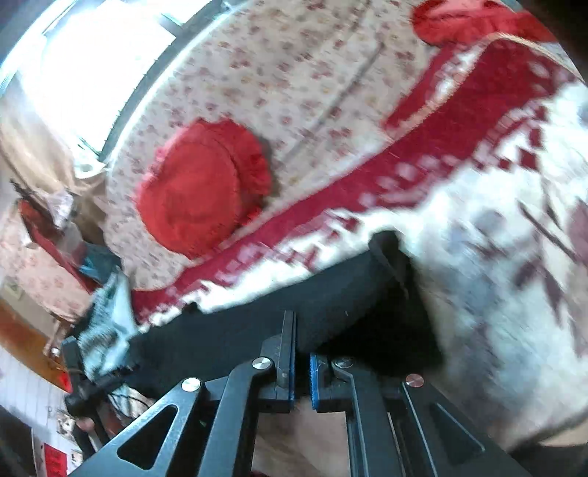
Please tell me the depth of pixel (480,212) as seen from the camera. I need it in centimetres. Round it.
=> Approx. 13 cm
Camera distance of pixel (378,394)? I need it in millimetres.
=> Approx. 61 mm
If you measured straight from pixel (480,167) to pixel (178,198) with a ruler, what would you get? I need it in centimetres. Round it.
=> Approx. 57 cm
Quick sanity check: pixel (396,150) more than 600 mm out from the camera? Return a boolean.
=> False
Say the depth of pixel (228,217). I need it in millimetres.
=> Approx. 510 mm
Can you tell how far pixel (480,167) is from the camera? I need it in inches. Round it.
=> Approx. 6 in
